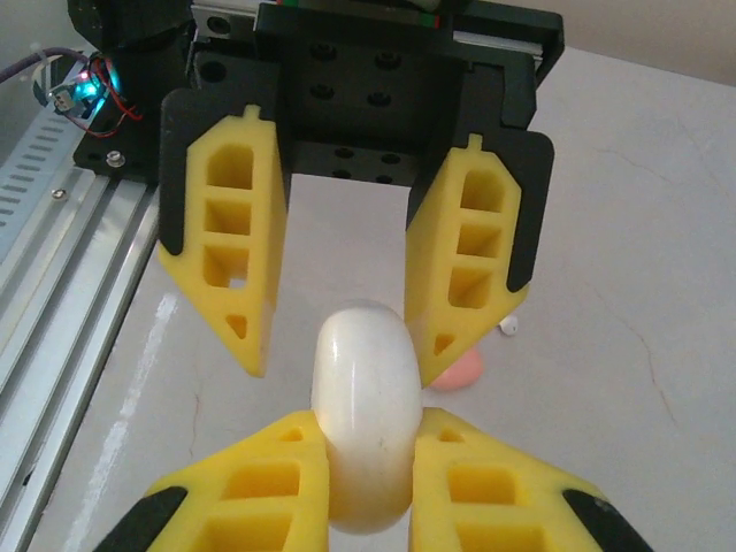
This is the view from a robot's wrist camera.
Camera-to-white rounded puck at column 366, row 403 range? ~79 millimetres.
How far off is the white rounded puck at column 366, row 403 from the salmon-pink charging case at column 462, row 370? ~257 millimetres.
what depth is the salmon-pink charging case at column 462, row 370 at ~322 millimetres.
In this picture, how far from the camera is point column 393, row 45? ~108 millimetres.
